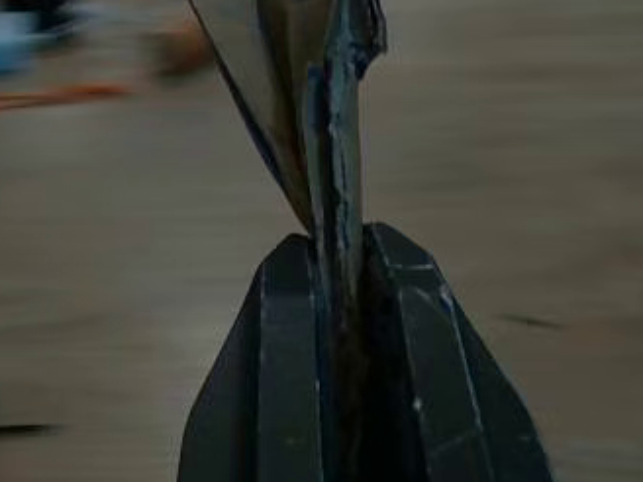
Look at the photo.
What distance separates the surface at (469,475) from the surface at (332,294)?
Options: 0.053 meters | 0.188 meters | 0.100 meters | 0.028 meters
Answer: 0.028 meters
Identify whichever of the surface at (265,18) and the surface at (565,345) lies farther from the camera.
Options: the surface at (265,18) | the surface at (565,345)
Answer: the surface at (565,345)
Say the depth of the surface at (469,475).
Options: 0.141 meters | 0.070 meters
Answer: 0.070 meters
